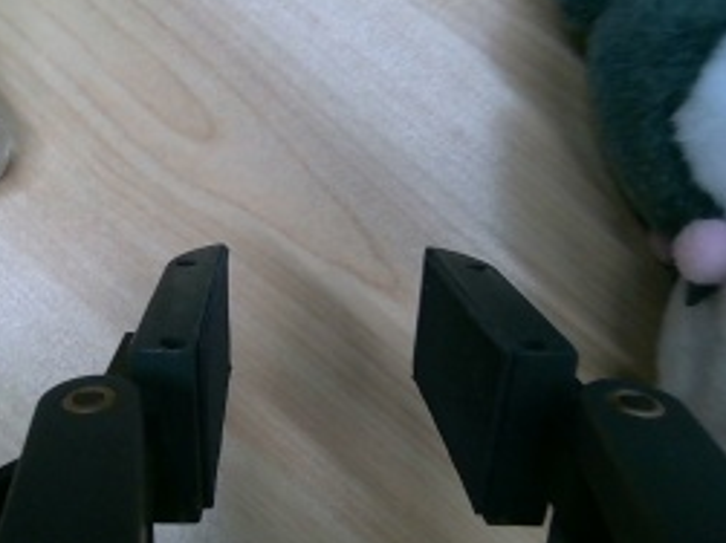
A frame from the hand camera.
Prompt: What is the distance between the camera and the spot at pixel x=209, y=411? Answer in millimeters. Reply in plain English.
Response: The spot at pixel x=209, y=411 sits about 77mm away.

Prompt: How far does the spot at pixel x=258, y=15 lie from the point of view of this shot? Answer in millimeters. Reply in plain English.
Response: I'd say 129mm.

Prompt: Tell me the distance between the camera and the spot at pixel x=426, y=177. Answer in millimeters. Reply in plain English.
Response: The camera is 129mm from the spot at pixel x=426, y=177.

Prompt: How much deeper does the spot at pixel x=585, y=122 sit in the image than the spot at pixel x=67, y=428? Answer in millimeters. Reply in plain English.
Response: The spot at pixel x=585, y=122 is 72mm farther back.

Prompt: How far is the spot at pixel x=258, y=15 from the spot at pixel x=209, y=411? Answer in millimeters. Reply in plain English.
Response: Estimated: 88mm.

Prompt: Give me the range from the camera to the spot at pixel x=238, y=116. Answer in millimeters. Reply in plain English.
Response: It's about 127mm away.

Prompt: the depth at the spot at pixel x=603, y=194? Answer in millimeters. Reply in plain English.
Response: Depth: 132mm.

